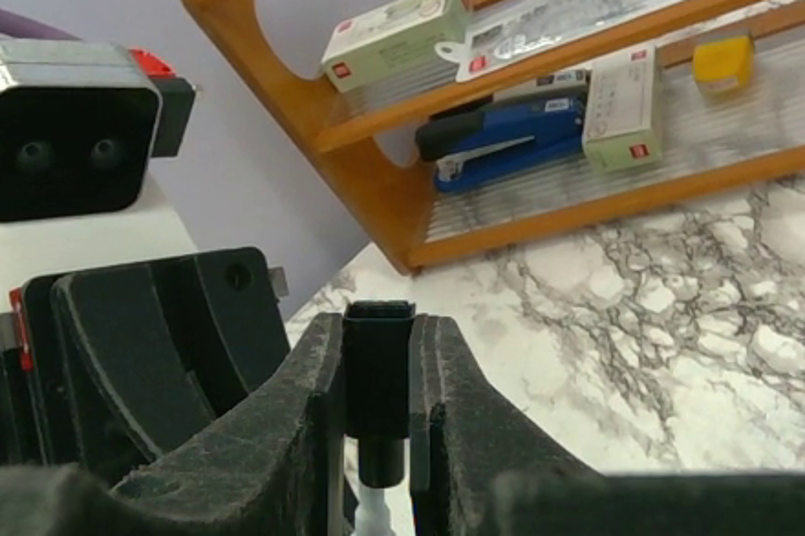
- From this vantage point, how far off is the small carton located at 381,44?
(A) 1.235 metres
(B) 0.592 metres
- (B)
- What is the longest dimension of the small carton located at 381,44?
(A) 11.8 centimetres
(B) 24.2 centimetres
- (A)
